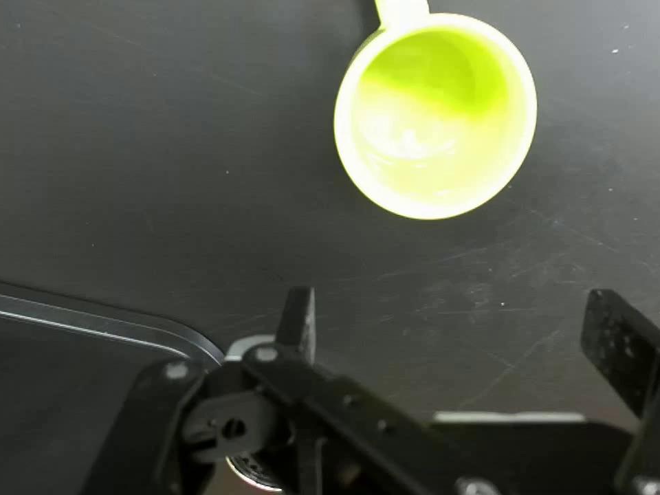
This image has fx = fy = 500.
(1) What's the distance from my viewpoint to the point at (287,396)? Round it.
Solution: The point at (287,396) sits about 4 inches away.
(2) what is distance of the mug at (435,117) to the camera
Round it.
Solution: The mug at (435,117) sits about 12 inches away.
(3) Which is at a greater distance from the camera, the point at (584,344) or the point at (55,65)?
Solution: The point at (55,65) is further.
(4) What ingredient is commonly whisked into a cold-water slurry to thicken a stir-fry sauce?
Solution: Cornstarch
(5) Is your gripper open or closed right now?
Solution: It's open.
(6) Which is further into the scene, the point at (16,332) or the point at (656,397)?
Solution: That would be the point at (16,332).
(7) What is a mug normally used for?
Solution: It is normally used for drinking hot beverages such as coffee or tea.
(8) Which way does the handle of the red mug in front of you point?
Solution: The mug is yellow-green, not red; its handle points away from your gripper.
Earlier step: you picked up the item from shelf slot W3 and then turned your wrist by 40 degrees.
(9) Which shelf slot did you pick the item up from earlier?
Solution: I picked it up from shelf slot W3.
